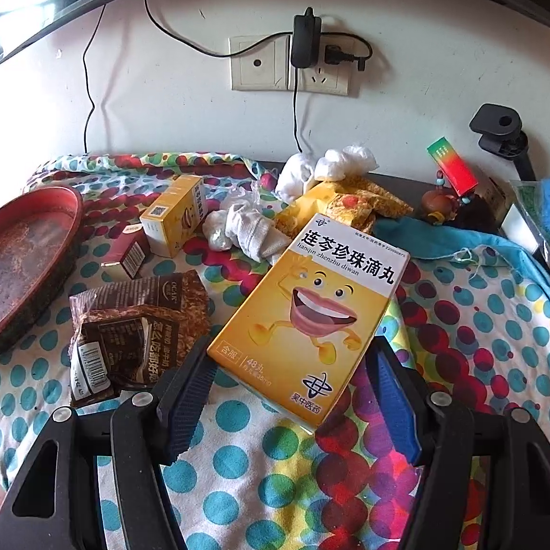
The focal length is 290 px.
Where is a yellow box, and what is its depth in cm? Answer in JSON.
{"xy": [296, 341], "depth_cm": 10.6}
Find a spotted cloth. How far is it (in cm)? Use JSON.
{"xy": [256, 487], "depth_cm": 14.9}
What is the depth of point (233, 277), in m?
0.278
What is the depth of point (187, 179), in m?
0.311
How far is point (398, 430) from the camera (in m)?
0.075
